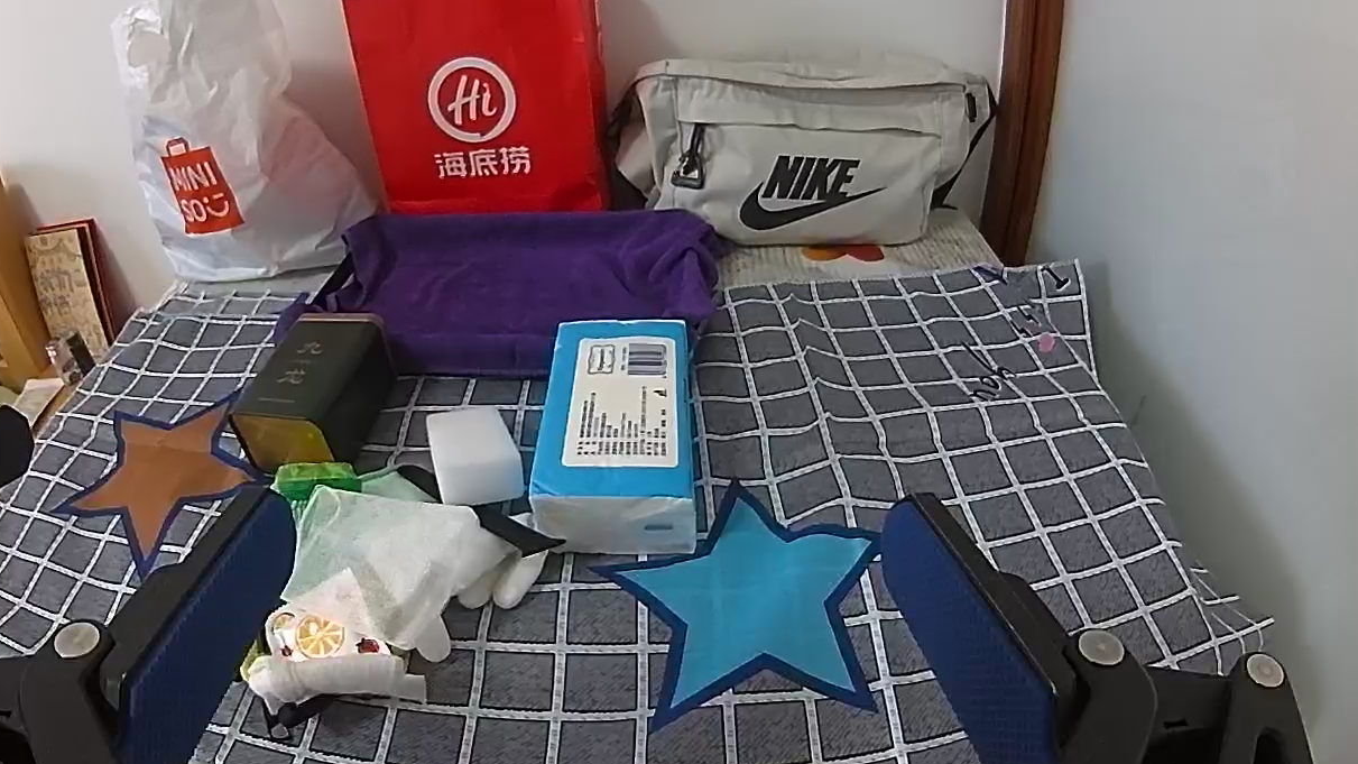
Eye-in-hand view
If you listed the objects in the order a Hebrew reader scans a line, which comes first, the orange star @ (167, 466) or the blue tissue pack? The blue tissue pack
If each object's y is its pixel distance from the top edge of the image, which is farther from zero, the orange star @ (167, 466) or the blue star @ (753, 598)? The blue star
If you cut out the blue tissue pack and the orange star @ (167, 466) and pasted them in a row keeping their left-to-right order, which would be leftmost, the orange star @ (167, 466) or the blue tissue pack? The orange star
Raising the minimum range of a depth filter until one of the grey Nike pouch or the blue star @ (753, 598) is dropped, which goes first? The blue star
